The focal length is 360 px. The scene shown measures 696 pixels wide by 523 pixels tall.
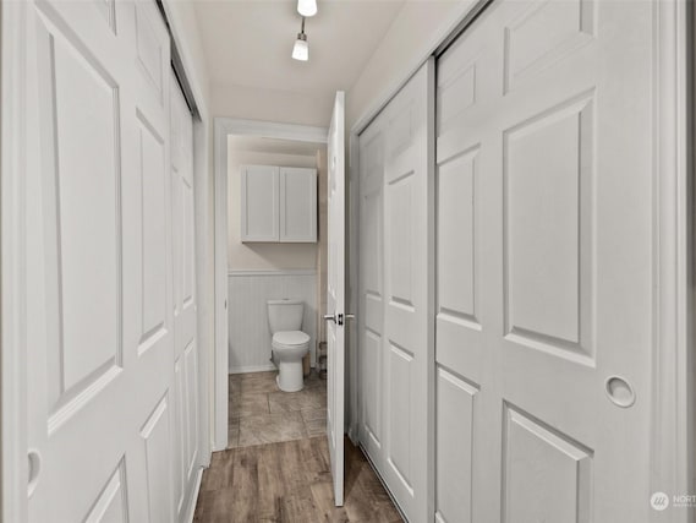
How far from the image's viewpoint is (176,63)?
1.45 meters

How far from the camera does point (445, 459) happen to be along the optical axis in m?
1.41

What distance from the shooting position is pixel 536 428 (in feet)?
3.17

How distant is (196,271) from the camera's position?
203 centimetres

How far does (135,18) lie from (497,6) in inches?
40.3

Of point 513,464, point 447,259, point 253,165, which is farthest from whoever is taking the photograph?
point 253,165

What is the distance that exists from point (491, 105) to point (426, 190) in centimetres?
41

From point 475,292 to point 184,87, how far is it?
153 cm

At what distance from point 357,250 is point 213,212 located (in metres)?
0.95

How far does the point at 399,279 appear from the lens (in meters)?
1.73

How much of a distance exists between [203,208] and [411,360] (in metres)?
1.39

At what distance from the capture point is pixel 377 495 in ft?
6.03

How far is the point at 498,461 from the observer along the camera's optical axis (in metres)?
1.11

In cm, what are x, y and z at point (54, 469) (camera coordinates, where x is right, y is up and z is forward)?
(-44, -31, 54)

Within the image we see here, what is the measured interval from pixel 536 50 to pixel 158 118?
1.09 m

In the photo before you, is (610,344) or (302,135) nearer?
(610,344)

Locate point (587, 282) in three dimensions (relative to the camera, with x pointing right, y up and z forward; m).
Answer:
(0.55, -0.05, 0.82)

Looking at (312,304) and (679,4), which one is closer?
(679,4)

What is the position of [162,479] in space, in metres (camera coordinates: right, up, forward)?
(-0.59, -0.70, 1.16)

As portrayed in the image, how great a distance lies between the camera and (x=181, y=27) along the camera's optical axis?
4.42ft

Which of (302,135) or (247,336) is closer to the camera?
(302,135)

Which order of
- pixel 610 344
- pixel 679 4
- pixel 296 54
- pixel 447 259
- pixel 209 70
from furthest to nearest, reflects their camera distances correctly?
pixel 209 70 → pixel 296 54 → pixel 447 259 → pixel 610 344 → pixel 679 4

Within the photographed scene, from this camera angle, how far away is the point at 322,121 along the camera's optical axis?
253 cm
